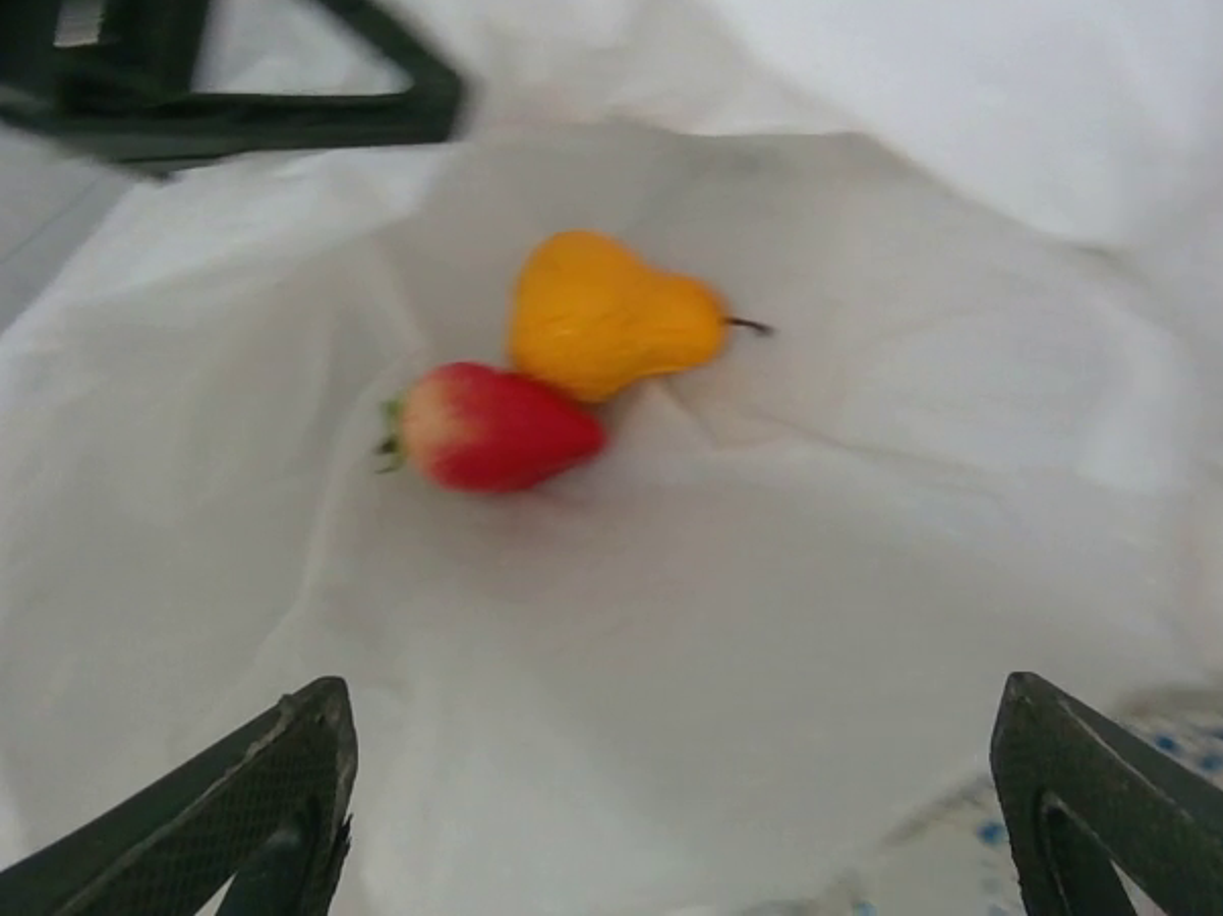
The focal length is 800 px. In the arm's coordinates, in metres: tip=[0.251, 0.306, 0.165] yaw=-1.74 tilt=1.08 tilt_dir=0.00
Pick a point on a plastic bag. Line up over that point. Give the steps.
Plastic bag: pixel (672, 676)
Where the gripper would land: (850, 861)
Gap right in the picture ≈ -0.051 m
Gap up in the picture ≈ 0.056 m
Picture right, in the arm's axes = (cos(yaw), sin(yaw)) = (cos(-1.74), sin(-1.74)) = (-0.168, -0.986)
Picture up, in the arm's axes = (-sin(yaw), cos(yaw)) = (0.986, -0.168)
Move = gap right × picture right + gap up × picture up = -0.051 × (-0.168, -0.986) + 0.056 × (0.986, -0.168) = (0.064, 0.041) m
New position = tip + move = (0.251, 0.306) + (0.064, 0.041) = (0.315, 0.347) m
Length of the move = √(0.064² + 0.041²) = 0.076 m
Lined up to begin with (within 0.02 m)? 0.076 ≥ 0.02, so no
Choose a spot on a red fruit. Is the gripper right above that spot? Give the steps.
Red fruit: pixel (481, 428)
Where the gripper would land: (850, 861)
Gap right in the picture ≈ -0.110 m
Gap up in the picture ≈ 0.140 m
Picture right, in the arm's axes = (cos(yaw), sin(yaw)) = (cos(-1.74), sin(-1.74)) = (-0.168, -0.986)
Picture up, in the arm's axes = (-sin(yaw), cos(yaw)) = (0.986, -0.168)
Move = gap right × picture right + gap up × picture up = -0.110 × (-0.168, -0.986) + 0.140 × (0.986, -0.168) = (0.157, 0.085) m
New position = tip + move = (0.251, 0.306) + (0.157, 0.085) = (0.408, 0.391) m
Length of the move = √(0.157² + 0.085²) = 0.179 m
Lined up (within 0.02 m)? 0.179 ≥ 0.02, so no
